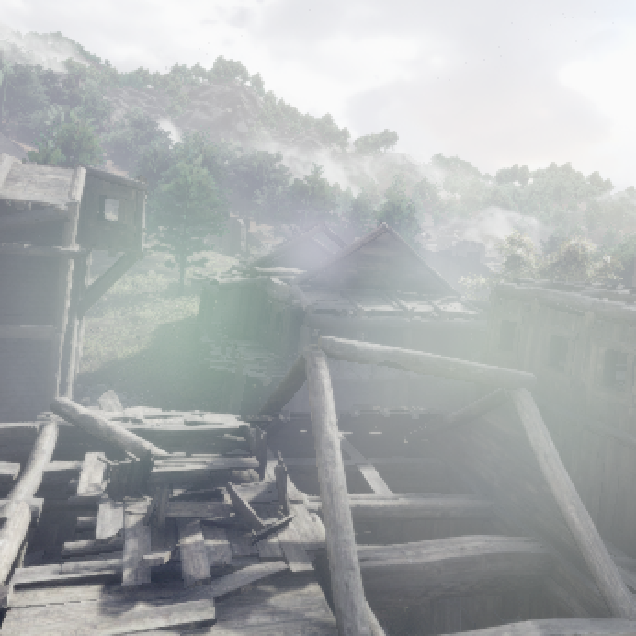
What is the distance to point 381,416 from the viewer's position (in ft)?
50.8

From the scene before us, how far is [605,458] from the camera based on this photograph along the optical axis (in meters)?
13.9

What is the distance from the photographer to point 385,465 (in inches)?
594

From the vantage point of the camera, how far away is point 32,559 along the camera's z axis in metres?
15.5

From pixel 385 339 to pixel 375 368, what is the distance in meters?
2.64

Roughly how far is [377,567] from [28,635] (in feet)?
16.2

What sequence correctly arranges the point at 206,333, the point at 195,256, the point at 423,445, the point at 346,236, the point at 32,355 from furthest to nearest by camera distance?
the point at 346,236 > the point at 195,256 > the point at 206,333 > the point at 32,355 > the point at 423,445

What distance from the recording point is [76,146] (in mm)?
43437

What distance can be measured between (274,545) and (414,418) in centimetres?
604

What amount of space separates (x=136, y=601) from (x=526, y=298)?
40.3 feet

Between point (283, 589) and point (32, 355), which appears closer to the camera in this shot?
point (283, 589)

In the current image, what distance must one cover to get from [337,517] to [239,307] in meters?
25.7

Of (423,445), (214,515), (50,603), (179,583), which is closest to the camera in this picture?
(50,603)

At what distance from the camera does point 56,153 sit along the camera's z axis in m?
30.4

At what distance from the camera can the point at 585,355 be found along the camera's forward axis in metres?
14.6

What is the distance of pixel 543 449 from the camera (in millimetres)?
12146

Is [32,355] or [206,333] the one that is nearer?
[32,355]

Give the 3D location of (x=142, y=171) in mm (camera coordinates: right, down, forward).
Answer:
(-15694, -13615, 54767)

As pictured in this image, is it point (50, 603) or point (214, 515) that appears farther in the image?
point (214, 515)

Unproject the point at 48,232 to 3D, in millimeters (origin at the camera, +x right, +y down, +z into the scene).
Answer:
(-12595, -4337, 29796)

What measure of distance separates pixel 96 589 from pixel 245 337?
2130 cm

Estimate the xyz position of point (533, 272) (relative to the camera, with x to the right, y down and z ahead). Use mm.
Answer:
(11306, -2347, 29468)

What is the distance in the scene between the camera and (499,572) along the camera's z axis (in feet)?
36.9
